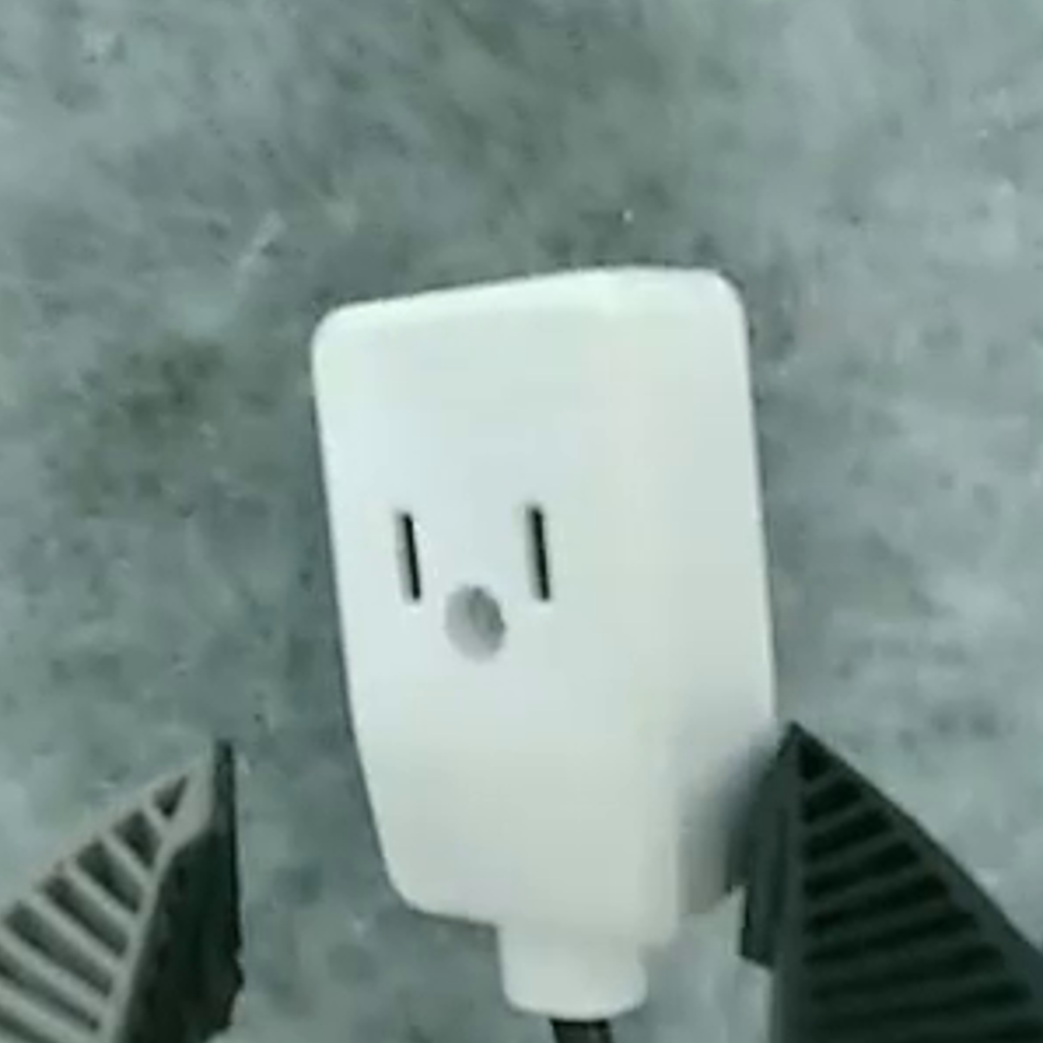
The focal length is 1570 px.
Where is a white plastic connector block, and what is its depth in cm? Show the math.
Location: (540, 435)
Edge pixels: (523, 282), (596, 1016)
Span in the image = sqrt((596 - 523)**2 + (1016 - 282)**2) = 738 px
Real span ~ 5.7 cm
Depth = focal length * real span / span in the image = 1570 * 5.7 / 738 = 12.1 cm
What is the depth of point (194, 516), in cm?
13.3
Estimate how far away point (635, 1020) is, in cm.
13.9
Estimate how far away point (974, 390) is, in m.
0.142
